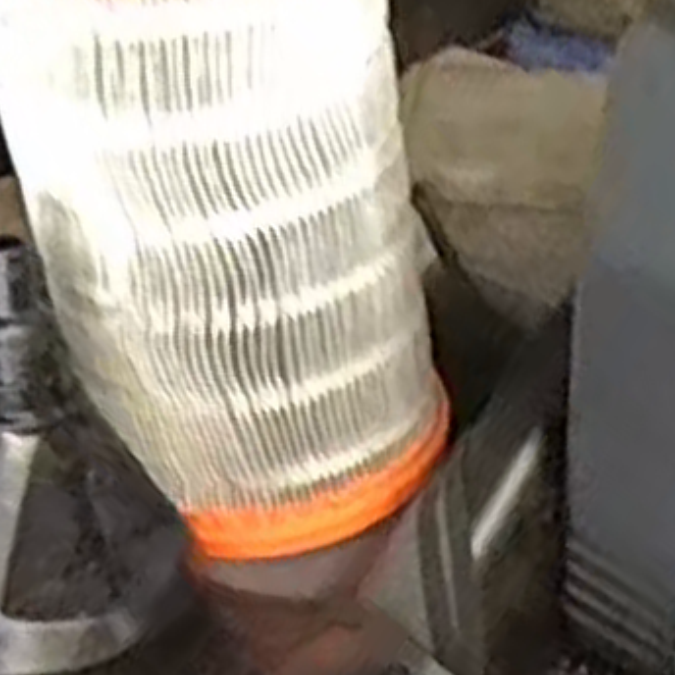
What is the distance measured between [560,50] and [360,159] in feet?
1.354

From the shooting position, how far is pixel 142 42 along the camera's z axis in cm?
53.8

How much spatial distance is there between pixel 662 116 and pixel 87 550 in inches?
10.05

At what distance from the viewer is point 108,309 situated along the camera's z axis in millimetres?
609

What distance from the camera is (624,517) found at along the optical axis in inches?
22.12

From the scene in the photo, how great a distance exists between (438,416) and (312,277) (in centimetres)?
12.1

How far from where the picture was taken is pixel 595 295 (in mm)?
510

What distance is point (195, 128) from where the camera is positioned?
1.829 feet

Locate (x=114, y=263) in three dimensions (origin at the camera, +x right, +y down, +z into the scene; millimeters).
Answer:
(-83, -28, 596)

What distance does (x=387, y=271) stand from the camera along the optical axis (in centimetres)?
62.4

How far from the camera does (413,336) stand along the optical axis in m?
0.654

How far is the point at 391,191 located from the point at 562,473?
0.429ft

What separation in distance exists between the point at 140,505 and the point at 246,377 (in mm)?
72

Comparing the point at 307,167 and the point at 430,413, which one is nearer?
the point at 307,167

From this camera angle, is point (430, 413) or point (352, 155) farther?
point (430, 413)

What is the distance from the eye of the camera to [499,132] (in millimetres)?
837

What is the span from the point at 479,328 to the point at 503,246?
0.147ft

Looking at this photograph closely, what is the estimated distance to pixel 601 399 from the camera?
1.754 feet

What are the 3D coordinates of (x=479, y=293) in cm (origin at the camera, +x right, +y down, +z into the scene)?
(7.4, -2.3, 79.6)

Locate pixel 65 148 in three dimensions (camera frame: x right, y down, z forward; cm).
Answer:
(-9.8, -6.9, 58.1)
